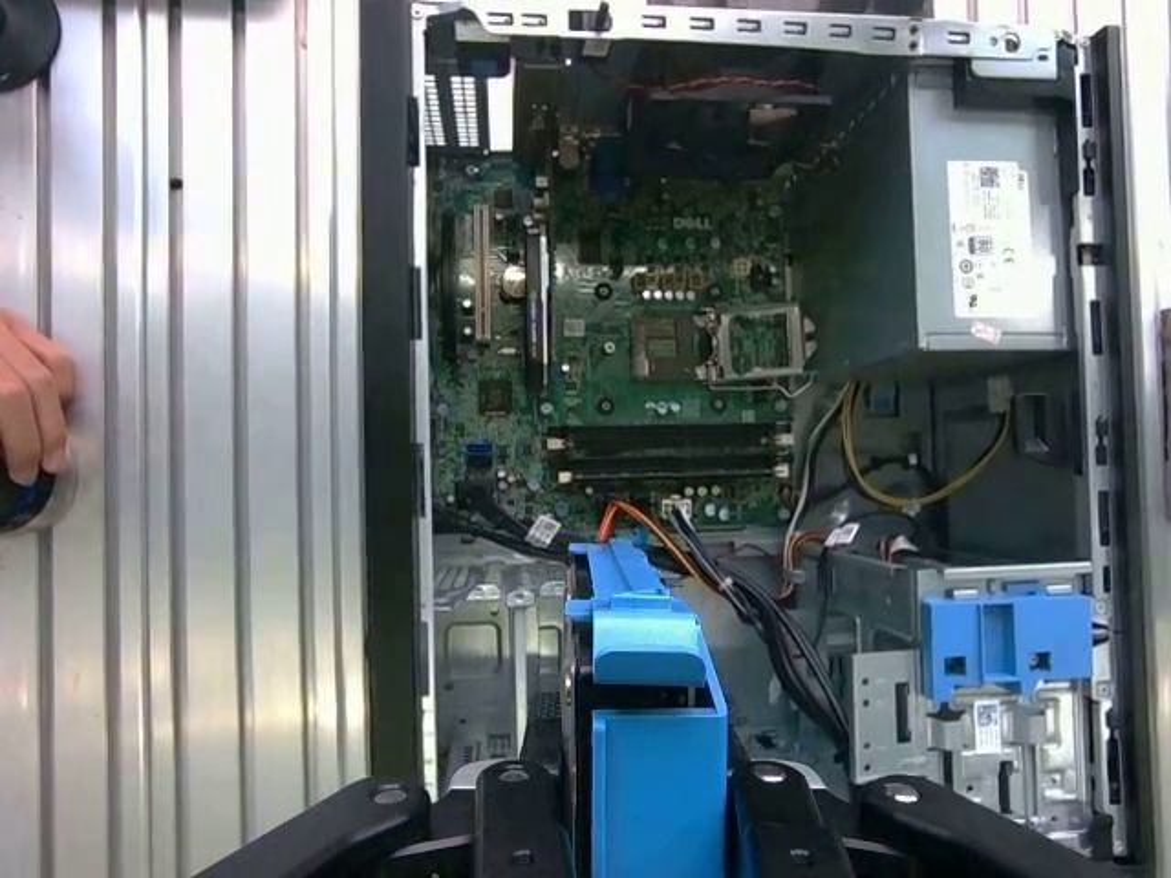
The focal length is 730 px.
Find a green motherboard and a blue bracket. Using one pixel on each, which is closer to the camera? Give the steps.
Green motherboard: at (655, 403), depth: about 47.7 cm
Blue bracket: at (1018, 639), depth: about 33.4 cm
Comparison: 33.4 < 47.7
Closer: blue bracket
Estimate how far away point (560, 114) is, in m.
0.42
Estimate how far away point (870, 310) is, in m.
0.40
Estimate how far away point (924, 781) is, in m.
0.12
